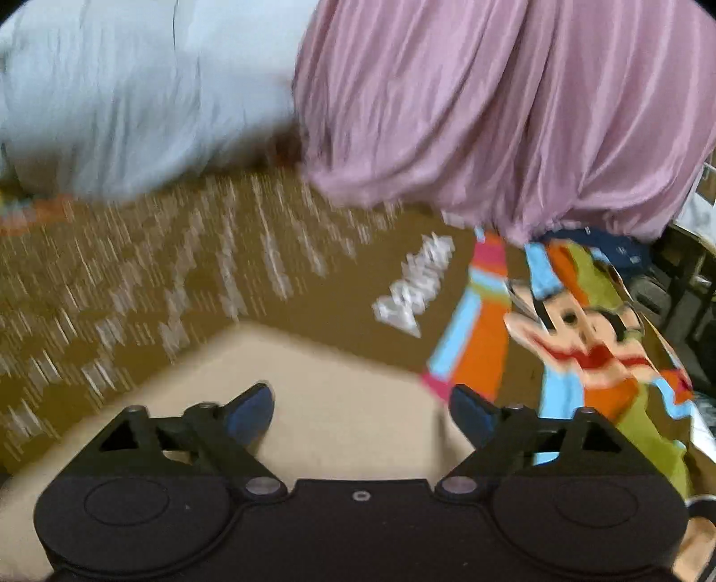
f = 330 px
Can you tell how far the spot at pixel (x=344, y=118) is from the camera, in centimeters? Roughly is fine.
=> Roughly 107 cm from the viewpoint.
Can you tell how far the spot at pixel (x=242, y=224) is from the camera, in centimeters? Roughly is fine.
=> Roughly 63 cm from the viewpoint.
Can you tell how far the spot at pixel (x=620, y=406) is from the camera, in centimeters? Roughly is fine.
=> Roughly 34 cm from the viewpoint.
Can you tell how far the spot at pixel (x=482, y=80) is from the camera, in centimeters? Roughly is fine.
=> Roughly 86 cm from the viewpoint.
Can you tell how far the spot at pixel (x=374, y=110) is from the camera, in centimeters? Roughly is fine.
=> Roughly 100 cm from the viewpoint.
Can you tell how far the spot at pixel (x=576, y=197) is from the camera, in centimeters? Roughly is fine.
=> Roughly 100 cm from the viewpoint.
